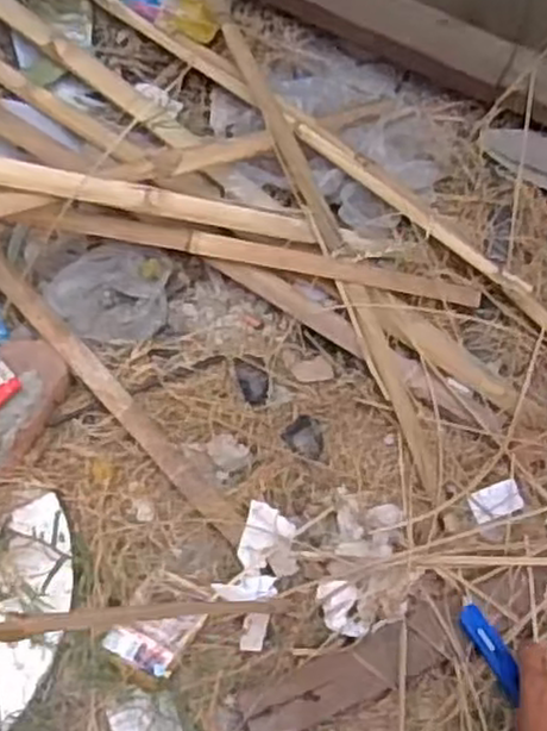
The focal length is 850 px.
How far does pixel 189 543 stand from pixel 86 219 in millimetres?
343

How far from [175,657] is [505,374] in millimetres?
442

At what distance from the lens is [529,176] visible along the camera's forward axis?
37.99 inches

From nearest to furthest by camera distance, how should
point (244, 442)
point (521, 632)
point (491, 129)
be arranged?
point (521, 632) < point (244, 442) < point (491, 129)

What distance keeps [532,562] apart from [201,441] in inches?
13.70

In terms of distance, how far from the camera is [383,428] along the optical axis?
875 mm

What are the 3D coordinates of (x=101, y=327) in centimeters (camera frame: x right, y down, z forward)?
(-18.1, -3.6, 94.3)

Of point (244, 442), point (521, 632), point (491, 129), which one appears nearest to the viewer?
point (521, 632)

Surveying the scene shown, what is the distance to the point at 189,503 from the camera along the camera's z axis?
0.851 metres

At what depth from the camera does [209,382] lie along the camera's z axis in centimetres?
90.2

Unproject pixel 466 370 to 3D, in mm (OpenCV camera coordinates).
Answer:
(201, 7, 878)

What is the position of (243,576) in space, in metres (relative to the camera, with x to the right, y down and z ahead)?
(-0.029, 0.204, 0.805)

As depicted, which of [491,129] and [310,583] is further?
[491,129]

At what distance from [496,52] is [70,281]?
0.515 m

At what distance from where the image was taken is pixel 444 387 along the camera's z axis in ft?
2.867

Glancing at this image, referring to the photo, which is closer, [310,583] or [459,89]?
[310,583]

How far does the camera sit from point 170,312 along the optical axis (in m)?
0.934

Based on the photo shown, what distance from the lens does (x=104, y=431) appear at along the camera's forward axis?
2.860 feet

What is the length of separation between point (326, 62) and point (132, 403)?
512 mm

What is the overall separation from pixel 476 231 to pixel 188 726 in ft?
1.983

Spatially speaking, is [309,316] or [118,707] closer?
[118,707]

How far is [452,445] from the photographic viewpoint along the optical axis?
2.822ft

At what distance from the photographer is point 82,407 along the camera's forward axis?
2.934 ft
